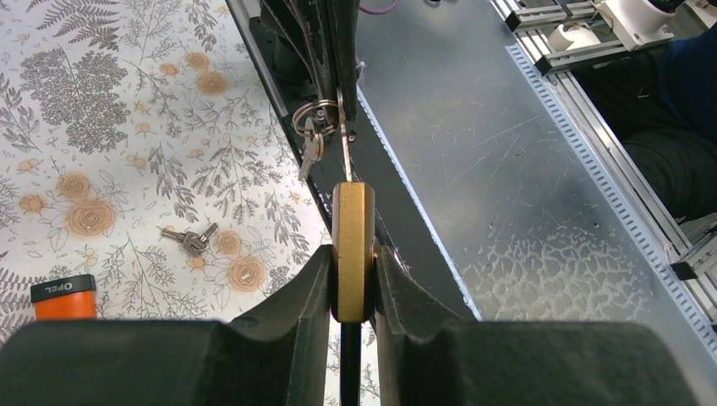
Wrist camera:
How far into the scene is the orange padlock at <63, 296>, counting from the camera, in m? 0.331
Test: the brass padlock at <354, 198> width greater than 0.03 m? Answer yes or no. No.
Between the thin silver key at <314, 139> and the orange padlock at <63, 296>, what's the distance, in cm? 32.6
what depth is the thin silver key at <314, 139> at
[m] 0.158
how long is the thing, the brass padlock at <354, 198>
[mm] 45
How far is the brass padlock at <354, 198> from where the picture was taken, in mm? 120
